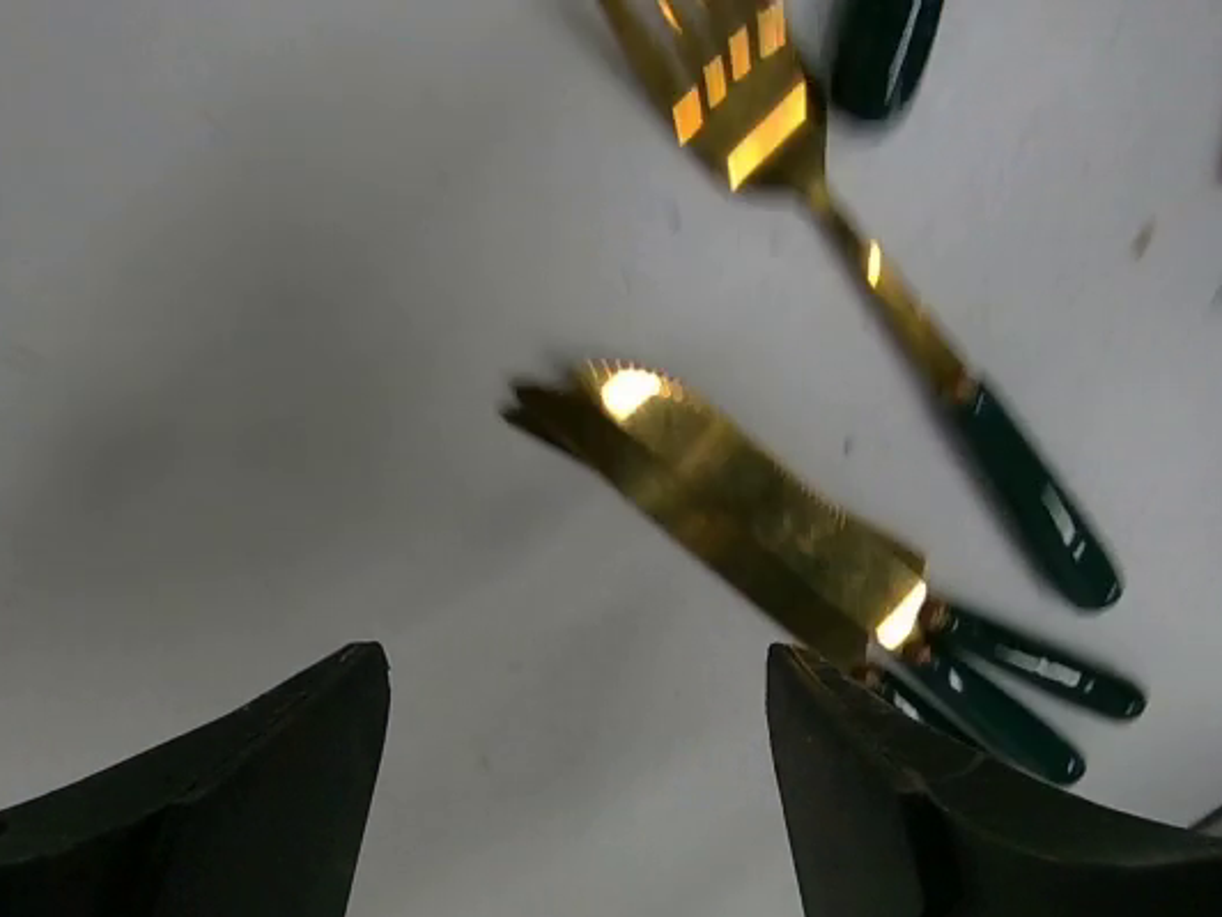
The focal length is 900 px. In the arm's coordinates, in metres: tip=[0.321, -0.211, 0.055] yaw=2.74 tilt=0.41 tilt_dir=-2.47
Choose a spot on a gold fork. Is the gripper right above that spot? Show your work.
Gold fork: pixel (729, 81)
Going straight down, the gripper lands at: (535, 540)
Offset right in the picture: about 0.034 m
Offset up in the picture: about 0.083 m
Picture right, in the arm's axes = (cos(yaw), sin(yaw)) = (cos(2.74), sin(2.74)) = (-0.920, 0.391)
Picture up, in the arm's axes = (-sin(yaw), cos(yaw)) = (-0.391, -0.920)
Move = offset right * picture right + offset up * picture up = 0.034 * (-0.920, 0.391) + 0.083 * (-0.391, -0.920) = (-0.064, -0.063) m
Target = tip + move = (0.321, -0.211) + (-0.064, -0.063) = (0.257, -0.274) m
Distance to move = sqrt((-0.064)^2 + (-0.063)^2) = 0.090 m
Lined up (within 0.02 m)? 0.090 >= 0.02, so no
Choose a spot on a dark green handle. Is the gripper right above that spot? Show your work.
Dark green handle: pixel (1062, 541)
Going straight down, the gripper lands at: (535, 540)
Offset right in the picture: about 0.122 m
Offset up in the picture: about -0.012 m
Picture right, in the arm's axes = (cos(yaw), sin(yaw)) = (cos(2.74), sin(2.74)) = (-0.920, 0.391)
Picture up, in the arm's axes = (-sin(yaw), cos(yaw)) = (-0.391, -0.920)
Move = offset right * picture right + offset up * picture up = 0.122 * (-0.920, 0.391) + (-0.012) * (-0.391, -0.920) = (-0.108, 0.059) m
Target = tip + move = (0.321, -0.211) + (-0.108, 0.059) = (0.213, -0.152) m
Distance to move = sqrt((-0.108)^2 + 0.059^2) = 0.123 m
Lined up (within 0.02 m)? 0.123 >= 0.02, so no
